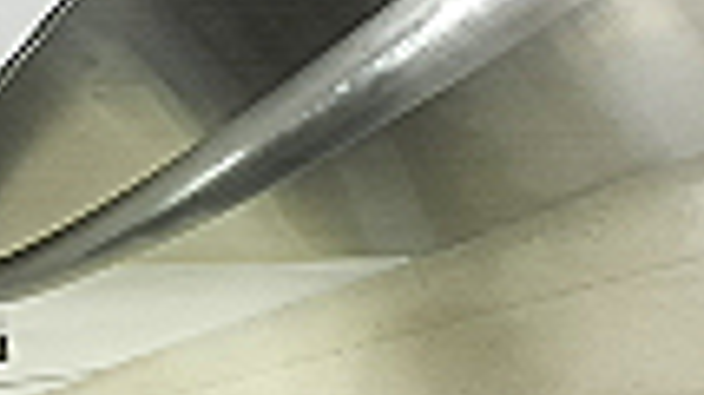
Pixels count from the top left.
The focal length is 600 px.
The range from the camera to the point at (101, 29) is 7 in.
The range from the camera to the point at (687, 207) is 31 in.
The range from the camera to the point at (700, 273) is 30 in.
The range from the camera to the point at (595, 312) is 33 in.
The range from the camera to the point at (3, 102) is 8 in.
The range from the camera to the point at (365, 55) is 7 in.
